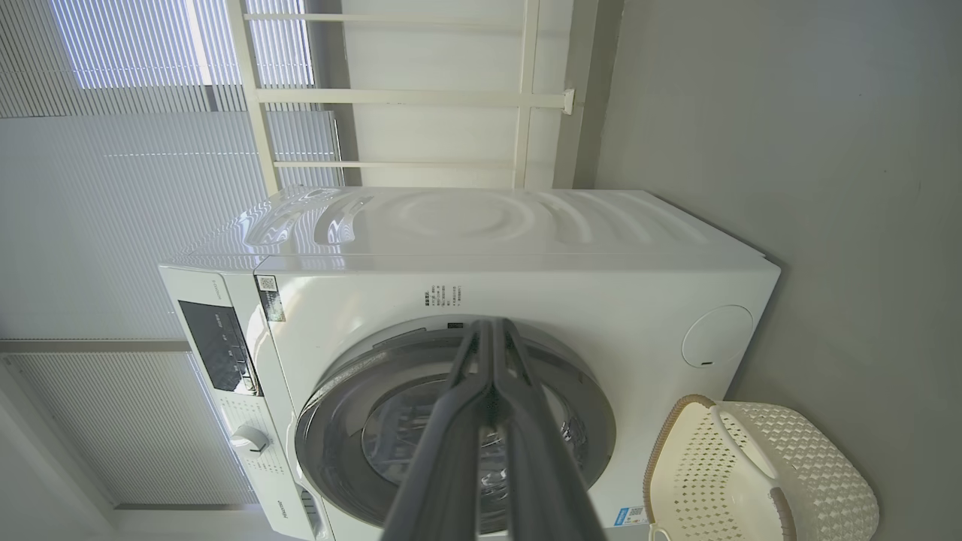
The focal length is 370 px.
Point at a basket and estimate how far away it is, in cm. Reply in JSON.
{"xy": [733, 498], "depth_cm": 55.3}
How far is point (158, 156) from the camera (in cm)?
109.6
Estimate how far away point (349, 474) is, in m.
0.53
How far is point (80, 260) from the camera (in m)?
1.21
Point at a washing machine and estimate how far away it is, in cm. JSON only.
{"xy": [332, 291], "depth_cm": 42.7}
